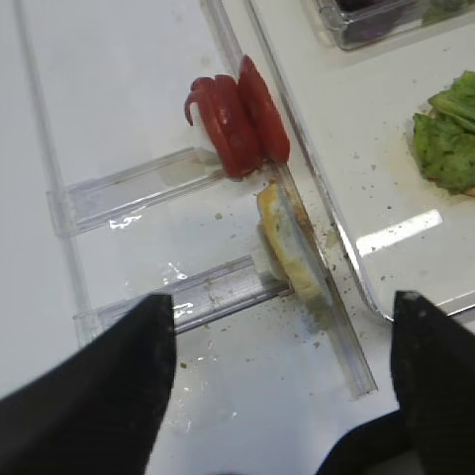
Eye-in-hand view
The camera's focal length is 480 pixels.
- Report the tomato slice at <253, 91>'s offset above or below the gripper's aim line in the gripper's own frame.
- up: 26 mm
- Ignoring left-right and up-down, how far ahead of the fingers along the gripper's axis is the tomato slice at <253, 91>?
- 245 mm
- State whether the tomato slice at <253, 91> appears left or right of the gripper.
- left
